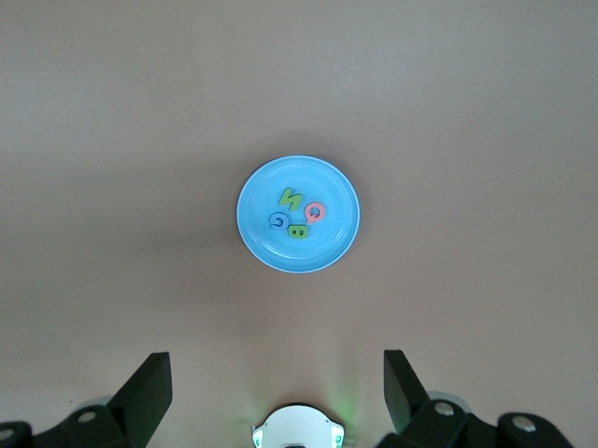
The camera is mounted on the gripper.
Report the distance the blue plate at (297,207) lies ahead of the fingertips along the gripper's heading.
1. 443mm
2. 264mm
1.
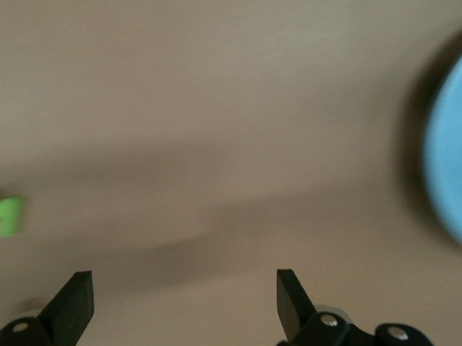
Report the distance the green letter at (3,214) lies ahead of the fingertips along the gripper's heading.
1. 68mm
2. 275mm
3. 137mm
1.
